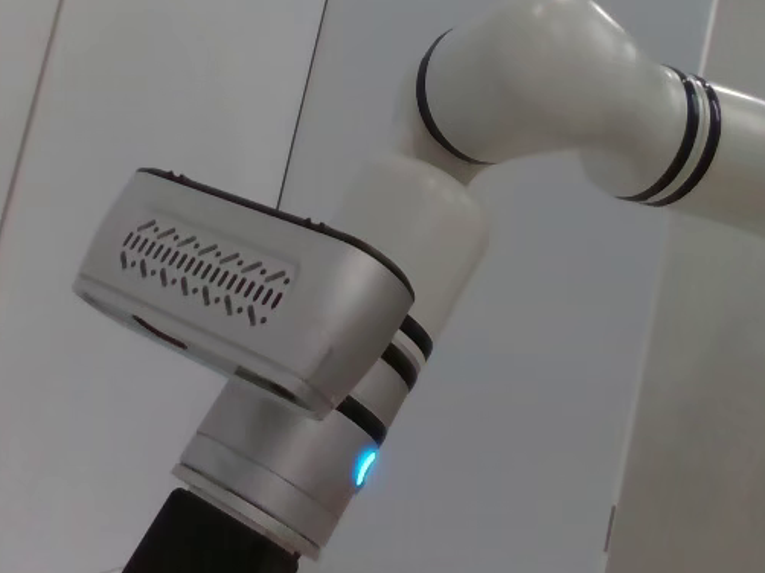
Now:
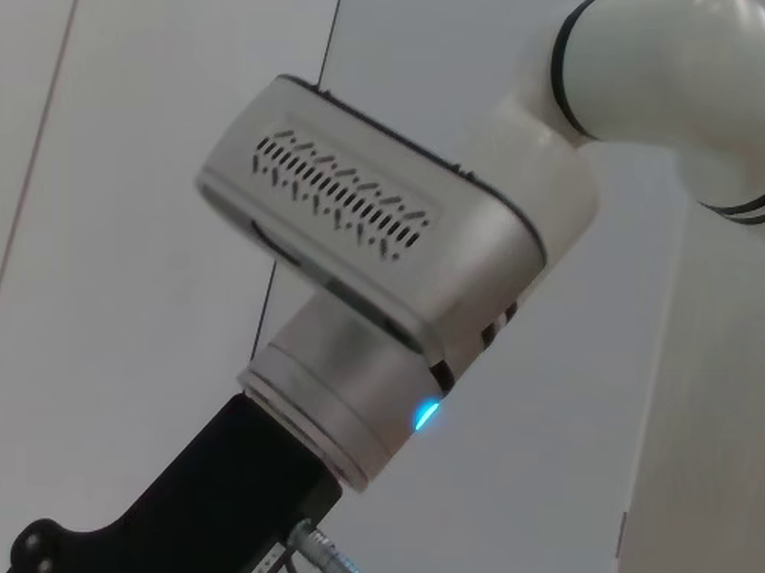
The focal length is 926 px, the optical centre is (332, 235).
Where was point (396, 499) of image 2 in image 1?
[386, 496]
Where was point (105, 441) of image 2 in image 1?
[95, 441]
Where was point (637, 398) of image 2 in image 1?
[624, 394]
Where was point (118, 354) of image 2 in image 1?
[106, 354]
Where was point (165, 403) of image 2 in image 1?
[154, 403]
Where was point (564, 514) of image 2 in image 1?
[552, 509]
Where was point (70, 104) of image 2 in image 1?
[57, 106]
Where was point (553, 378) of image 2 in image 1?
[541, 375]
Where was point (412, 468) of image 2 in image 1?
[401, 465]
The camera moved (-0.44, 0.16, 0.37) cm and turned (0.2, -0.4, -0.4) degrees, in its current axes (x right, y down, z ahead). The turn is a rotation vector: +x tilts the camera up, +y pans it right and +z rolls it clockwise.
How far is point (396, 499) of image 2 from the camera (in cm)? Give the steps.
Same point in image 1: (386, 496)
Lens distortion: small
Without the rotation = (386, 496) rotated by (-0.2, 0.4, 0.4) degrees = (391, 500)
Disparity in x = 391 - 396 = -5 px, too small to triangulate
Estimated depth ≈ 89.4 cm
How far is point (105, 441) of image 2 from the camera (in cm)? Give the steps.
Same point in image 1: (95, 441)
Lens distortion: small
Without the rotation = (95, 441) rotated by (-0.2, 0.4, 0.4) degrees = (100, 442)
Disparity in x = 100 - 105 = -5 px, too small to triangulate
Estimated depth ≈ 74.4 cm
